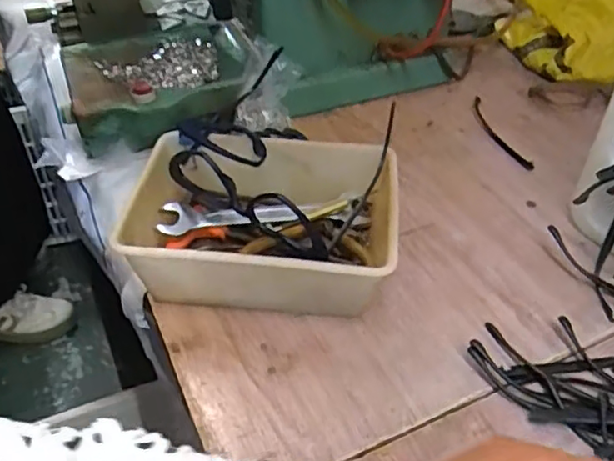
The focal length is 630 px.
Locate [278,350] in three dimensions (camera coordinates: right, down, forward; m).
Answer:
(-0.021, 0.087, 0.466)

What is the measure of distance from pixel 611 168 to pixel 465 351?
0.173 meters

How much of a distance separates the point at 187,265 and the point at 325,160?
169 millimetres

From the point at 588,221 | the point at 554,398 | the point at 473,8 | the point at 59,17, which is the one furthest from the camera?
the point at 473,8

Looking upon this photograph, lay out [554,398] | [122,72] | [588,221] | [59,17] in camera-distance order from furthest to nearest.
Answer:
[59,17]
[122,72]
[588,221]
[554,398]

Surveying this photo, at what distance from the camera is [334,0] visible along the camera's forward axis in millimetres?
619

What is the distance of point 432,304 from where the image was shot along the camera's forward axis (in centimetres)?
49.8

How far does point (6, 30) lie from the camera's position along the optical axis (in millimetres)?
908

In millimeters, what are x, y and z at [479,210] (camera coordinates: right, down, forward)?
(158, -18, 580)

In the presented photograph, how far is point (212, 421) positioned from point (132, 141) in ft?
0.991

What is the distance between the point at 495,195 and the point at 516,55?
0.283 m

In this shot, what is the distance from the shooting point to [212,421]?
0.423m

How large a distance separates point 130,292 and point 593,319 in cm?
36.5

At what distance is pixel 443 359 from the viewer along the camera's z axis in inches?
18.05

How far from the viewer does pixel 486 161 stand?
25.23 inches

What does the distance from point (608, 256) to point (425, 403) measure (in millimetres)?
206

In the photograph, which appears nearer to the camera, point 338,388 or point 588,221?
point 338,388

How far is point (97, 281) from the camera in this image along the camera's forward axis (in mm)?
1469

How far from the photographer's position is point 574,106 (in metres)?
0.705

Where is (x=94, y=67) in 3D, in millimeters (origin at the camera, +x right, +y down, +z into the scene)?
(-224, -172, 664)

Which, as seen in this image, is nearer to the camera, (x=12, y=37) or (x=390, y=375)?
(x=390, y=375)

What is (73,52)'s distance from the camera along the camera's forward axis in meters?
0.673

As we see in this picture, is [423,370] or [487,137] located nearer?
[423,370]
